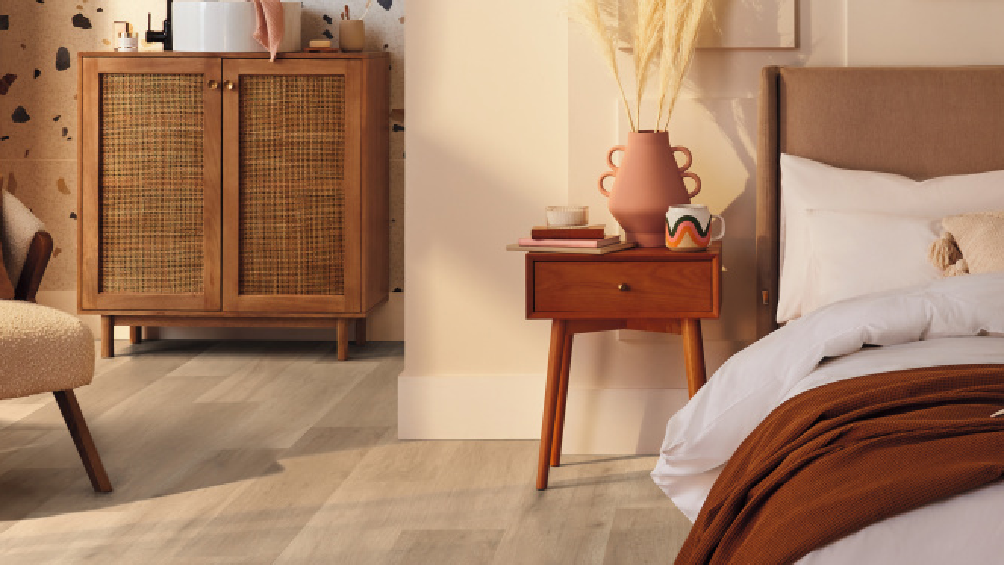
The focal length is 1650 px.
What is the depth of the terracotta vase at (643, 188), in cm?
419.5
